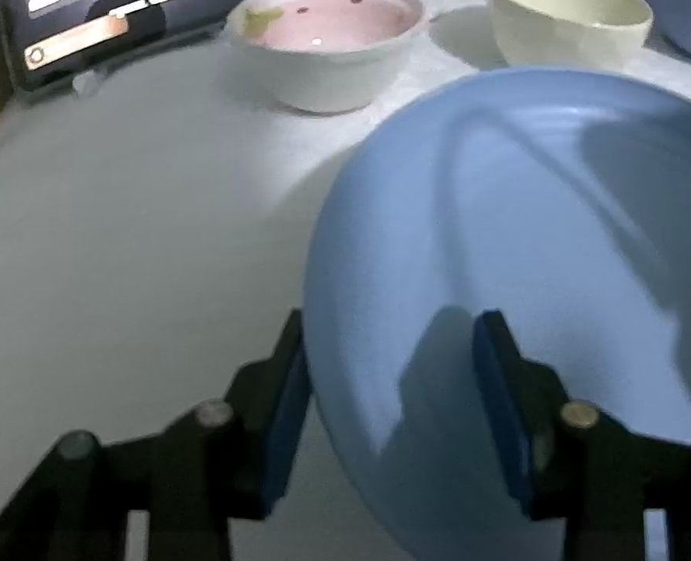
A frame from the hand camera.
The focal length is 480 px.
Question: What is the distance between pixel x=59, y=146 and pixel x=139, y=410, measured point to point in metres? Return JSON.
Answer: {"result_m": 0.206}

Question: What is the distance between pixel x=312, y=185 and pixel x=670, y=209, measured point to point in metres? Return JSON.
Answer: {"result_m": 0.170}

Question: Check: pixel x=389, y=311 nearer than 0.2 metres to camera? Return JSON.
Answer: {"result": true}

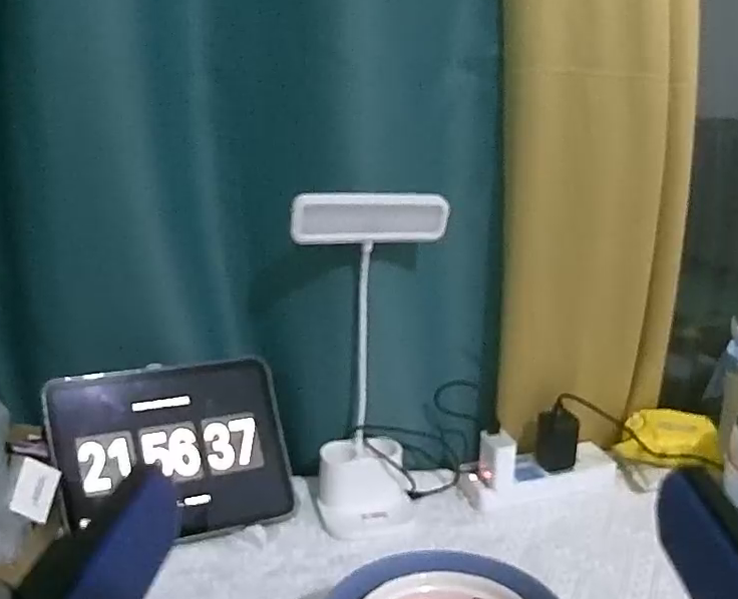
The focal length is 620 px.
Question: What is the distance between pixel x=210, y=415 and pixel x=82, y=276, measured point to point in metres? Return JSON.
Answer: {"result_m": 0.198}

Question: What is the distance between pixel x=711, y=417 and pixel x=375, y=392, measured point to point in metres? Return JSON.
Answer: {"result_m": 0.485}

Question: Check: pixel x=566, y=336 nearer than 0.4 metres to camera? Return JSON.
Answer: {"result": false}

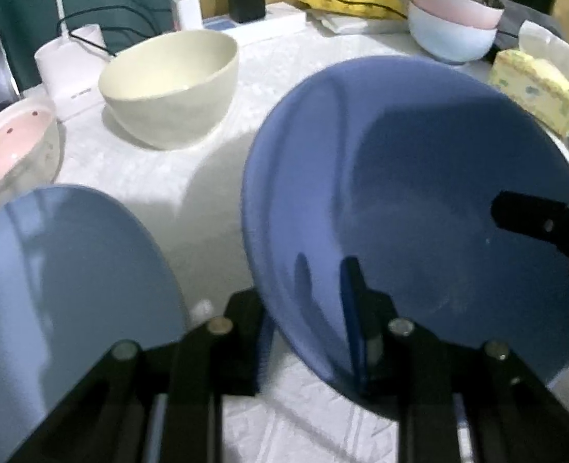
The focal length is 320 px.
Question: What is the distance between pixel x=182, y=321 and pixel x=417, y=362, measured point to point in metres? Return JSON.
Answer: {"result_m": 0.102}

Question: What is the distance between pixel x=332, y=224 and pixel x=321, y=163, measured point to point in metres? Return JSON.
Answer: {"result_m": 0.034}

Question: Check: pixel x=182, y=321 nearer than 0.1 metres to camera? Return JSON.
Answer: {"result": false}

